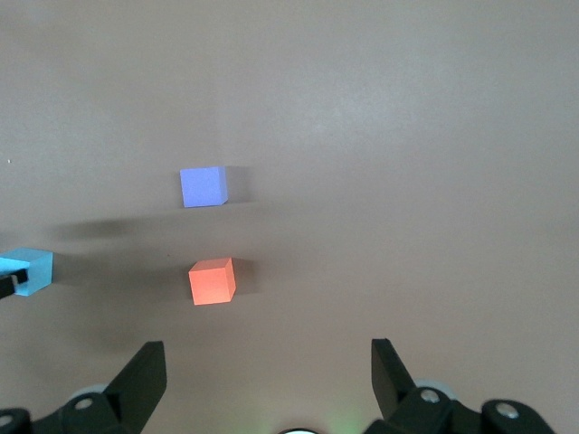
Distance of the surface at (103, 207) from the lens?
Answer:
0.614 m
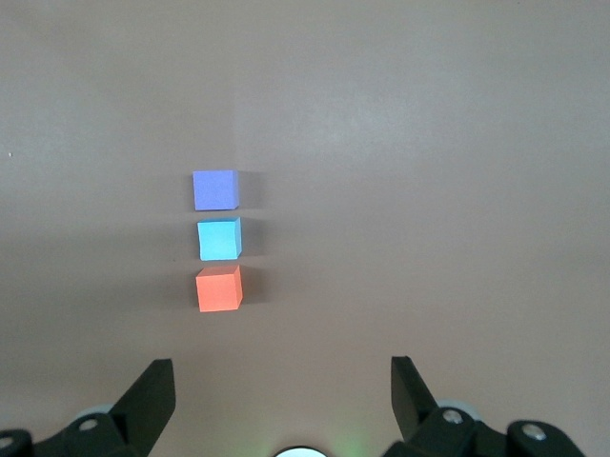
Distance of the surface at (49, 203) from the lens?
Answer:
0.617 m
